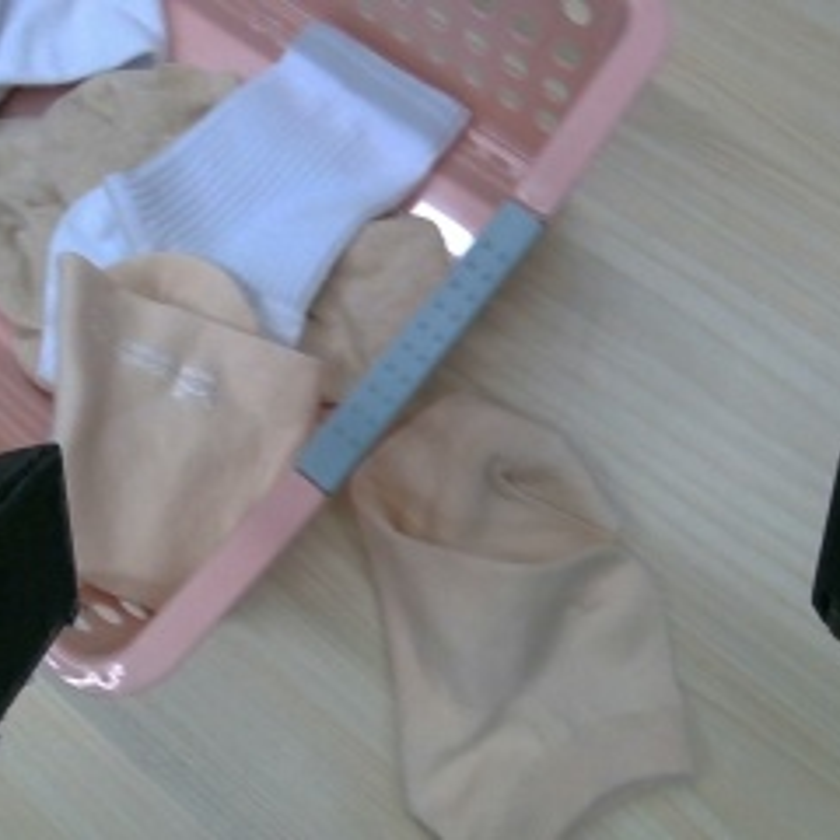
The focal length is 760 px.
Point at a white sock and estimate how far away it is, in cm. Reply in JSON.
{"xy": [309, 152], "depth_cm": 25.7}
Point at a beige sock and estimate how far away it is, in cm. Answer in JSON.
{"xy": [519, 607], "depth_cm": 22.6}
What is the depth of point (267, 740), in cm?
23.4
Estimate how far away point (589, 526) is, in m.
0.231
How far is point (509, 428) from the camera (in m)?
0.226
